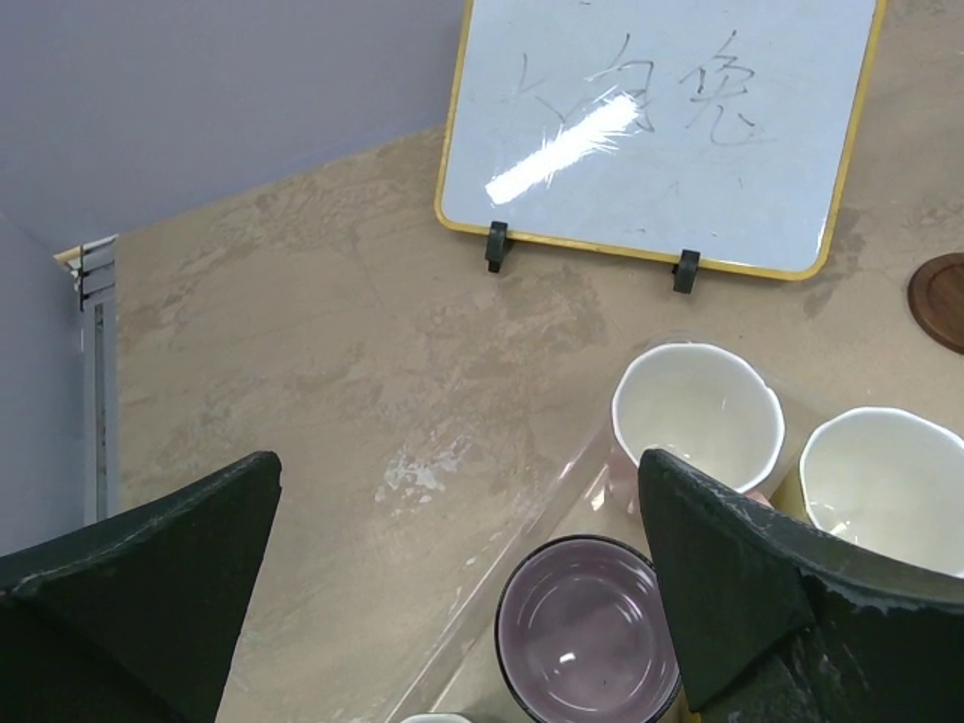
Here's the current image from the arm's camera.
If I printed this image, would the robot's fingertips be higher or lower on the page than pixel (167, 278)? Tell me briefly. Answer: The robot's fingertips are lower in the image.
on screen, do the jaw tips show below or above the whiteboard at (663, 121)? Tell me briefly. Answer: The jaw tips appear below the whiteboard at (663, 121) in the picture.
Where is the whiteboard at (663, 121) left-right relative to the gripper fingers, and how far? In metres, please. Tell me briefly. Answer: About 0.140 meters right, I think.
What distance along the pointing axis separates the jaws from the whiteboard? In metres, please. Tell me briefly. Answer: Around 0.346 meters forward.
